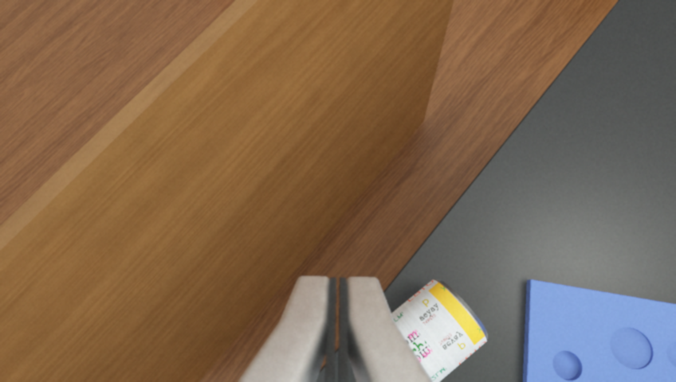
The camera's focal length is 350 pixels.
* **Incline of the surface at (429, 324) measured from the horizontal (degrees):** 18
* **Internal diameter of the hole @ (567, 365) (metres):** 0.028
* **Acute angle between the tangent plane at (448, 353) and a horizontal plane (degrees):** 30
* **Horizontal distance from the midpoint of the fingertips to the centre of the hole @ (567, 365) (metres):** 0.207
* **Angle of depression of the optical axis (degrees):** 72
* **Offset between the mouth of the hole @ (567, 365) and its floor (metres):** 0.007
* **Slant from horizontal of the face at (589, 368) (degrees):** 0
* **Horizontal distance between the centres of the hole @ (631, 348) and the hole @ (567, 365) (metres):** 0.065
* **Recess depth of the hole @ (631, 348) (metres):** 0.003
